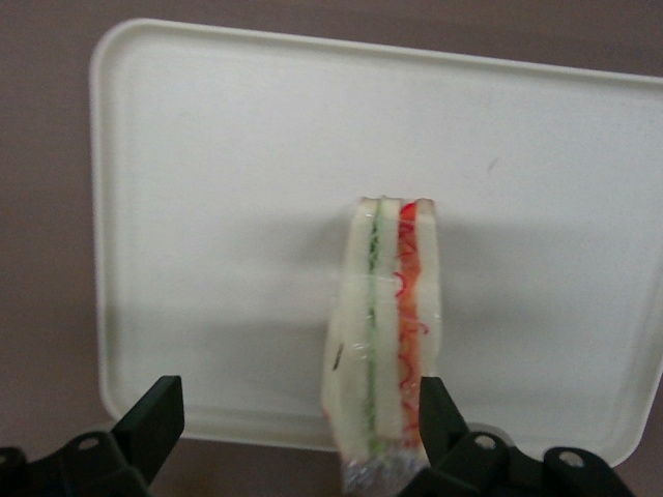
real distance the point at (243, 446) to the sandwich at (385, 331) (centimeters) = 17.0
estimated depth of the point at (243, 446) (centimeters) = 30.0
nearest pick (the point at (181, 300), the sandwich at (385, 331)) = sandwich at (385, 331)
